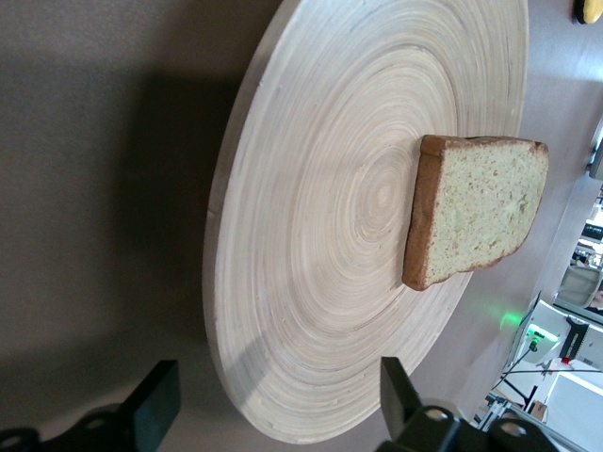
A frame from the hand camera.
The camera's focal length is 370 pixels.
Q1. How much up-down offset separates the bread seen at (480, 185) from the TCP's approach line in the tool frame?
(a) 8.6 cm down
(b) 8.6 cm up
A1. b

Q2. From the tips of the fingers, how far forward along the approach axis is the bread seen at (480, 185)?
(a) 6.8 cm
(b) 20.9 cm
(c) 12.0 cm
A2. c

Q3. How far sideways must you move the gripper to be aligned with the bread seen at (480, 185)?
(a) 14.4 cm to the right
(b) 14.4 cm to the left
A3. a

